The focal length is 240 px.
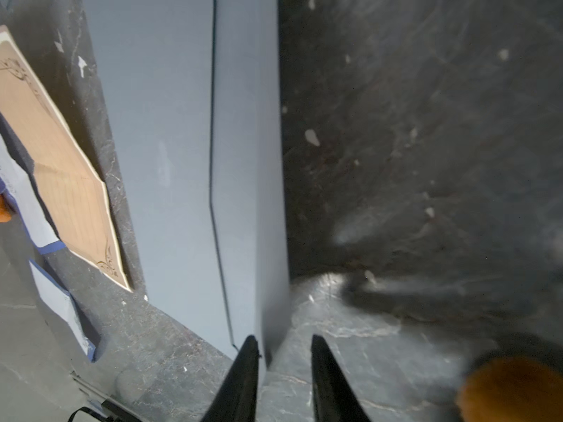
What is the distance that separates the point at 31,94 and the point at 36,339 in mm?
667

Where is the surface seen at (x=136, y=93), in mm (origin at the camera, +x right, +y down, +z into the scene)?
(-75, -57, 124)

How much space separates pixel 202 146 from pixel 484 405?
14.0 centimetres

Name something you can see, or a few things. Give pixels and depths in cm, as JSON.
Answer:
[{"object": "blurry orange blob", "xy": [525, 391], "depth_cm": 6.9}]

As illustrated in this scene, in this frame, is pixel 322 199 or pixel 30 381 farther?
pixel 30 381

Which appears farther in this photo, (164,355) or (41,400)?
(41,400)

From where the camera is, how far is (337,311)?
105mm

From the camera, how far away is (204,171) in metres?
0.117

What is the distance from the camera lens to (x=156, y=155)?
0.436 feet

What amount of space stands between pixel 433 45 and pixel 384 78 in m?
0.013

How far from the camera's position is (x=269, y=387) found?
157mm

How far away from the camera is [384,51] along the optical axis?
6.5cm

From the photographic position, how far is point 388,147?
7.2cm

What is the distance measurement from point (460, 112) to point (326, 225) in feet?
0.173

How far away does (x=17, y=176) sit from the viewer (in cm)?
26.9

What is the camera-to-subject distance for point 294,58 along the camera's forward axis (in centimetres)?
7.8

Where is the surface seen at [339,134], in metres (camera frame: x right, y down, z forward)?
(0.019, -0.024, 0.079)

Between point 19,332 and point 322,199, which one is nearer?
point 322,199
